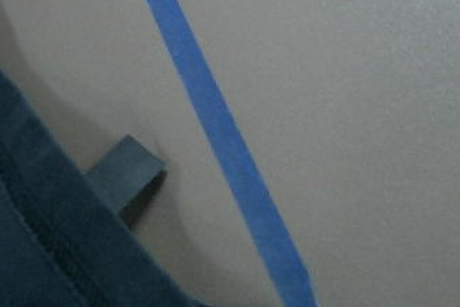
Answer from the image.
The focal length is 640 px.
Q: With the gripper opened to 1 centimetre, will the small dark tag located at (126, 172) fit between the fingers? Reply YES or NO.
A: NO
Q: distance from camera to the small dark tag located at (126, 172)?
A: Approximately 19.9 centimetres
